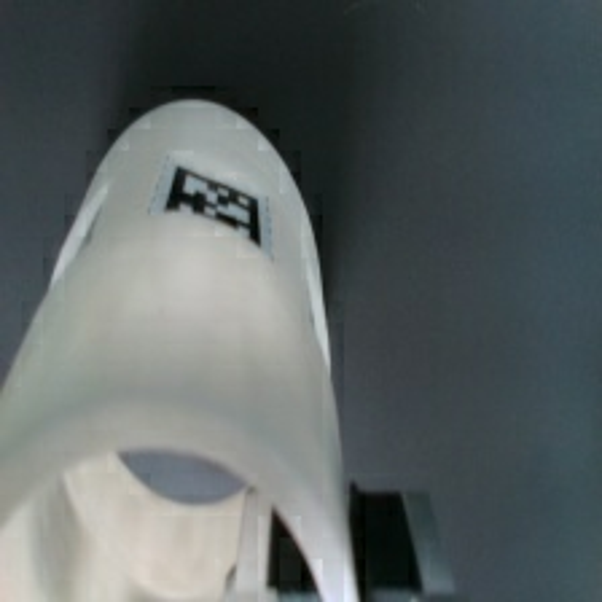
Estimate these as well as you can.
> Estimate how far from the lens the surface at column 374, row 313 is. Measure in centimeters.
16.1 centimeters
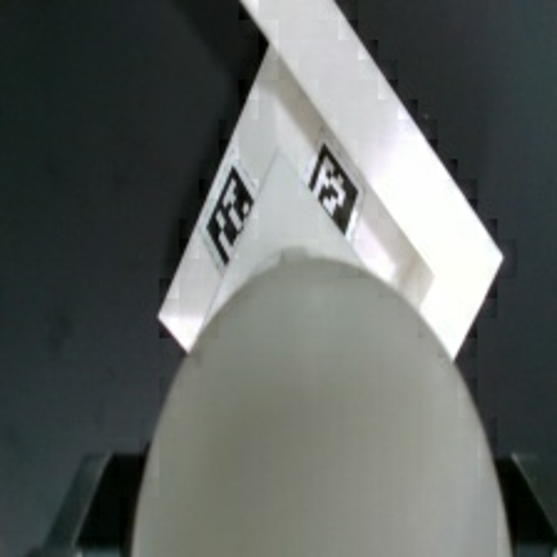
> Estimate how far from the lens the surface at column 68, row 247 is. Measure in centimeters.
18.9 centimeters
